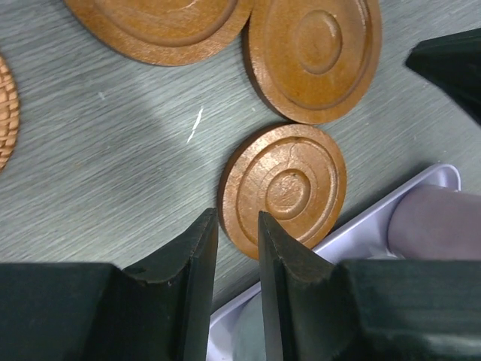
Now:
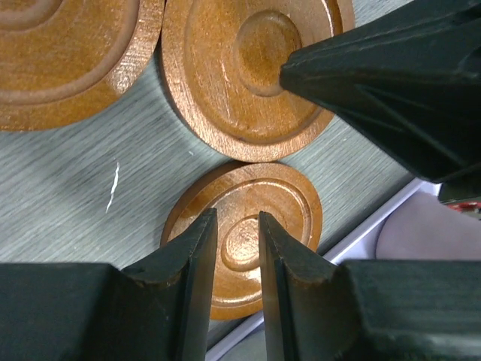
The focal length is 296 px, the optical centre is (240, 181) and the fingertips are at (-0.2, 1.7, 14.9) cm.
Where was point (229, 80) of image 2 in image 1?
[289, 56]
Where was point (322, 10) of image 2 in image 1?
[358, 16]
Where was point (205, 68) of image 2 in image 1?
[275, 43]
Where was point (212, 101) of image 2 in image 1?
[276, 69]
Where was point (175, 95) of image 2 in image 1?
[253, 58]
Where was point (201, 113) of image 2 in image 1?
[268, 76]
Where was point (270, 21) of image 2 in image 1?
[321, 18]
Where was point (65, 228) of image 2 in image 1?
[157, 149]
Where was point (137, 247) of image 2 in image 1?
[202, 179]
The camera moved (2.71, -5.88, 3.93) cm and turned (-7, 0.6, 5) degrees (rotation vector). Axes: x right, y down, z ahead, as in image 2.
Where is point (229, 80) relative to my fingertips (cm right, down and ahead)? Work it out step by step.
In image 1: (289, 56)
Lens distortion: small
Without the rotation = (289, 56) rotated by (7, -0.6, -5) degrees = (275, 7)
Parallax in y = 7 - 80 = -73 px
Pixels from centre = 7 - 181 = -174 px
Depth = (focal length * move down - pixels from centre * move ahead) / parallax = (296 * (-5.88) - (-174) * 3.93) / (-73) = (-1740.48 - (-683.82)) / (-73) = -1056.66 / (-73) = 14.5 cm
Right of the camera = (x - centre x) * depth / focal length = (229 - 240) * 14.5 / 296 = -0.5 cm
Down from the camera = (y - centre y) * depth / focal length = (80 - 181) * 14.5 / 296 = -4.9 cm
From the fingertips = (right, down, depth) - fingertips = (-0.5, -4.9, 14.5) - (-0.2, 1.7, 14.9) = (-0.3, -6.6, -0.4) cm
Between the fingers? no
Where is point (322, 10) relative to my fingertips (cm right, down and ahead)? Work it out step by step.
In image 1: (358, 16)
Lens distortion: small
Without the rotation = (358, 16) rotated by (7, -0.6, -5) degrees = (346, -45)
Parallax in y = -45 - 10 = -55 px
Pixels from centre = -45 - 181 = -226 px
Depth = (focal length * move down - pixels from centre * move ahead) / parallax = (296 * (-5.88) - (-226) * 3.93) / (-55) = (-1740.48 - (-888.18)) / (-55) = -852.3 / (-55) = 15.5 cm
Right of the camera = (x - centre x) * depth / focal length = (322 - 240) * 15.5 / 296 = 4.3 cm
Down from the camera = (y - centre y) * depth / focal length = (10 - 181) * 15.5 / 296 = -9.0 cm
From the fingertips = (right, down, depth) - fingertips = (4.3, -9.0, 15.5) - (-0.2, 1.7, 14.9) = (4.5, -10.7, 0.6) cm
Between the fingers? no
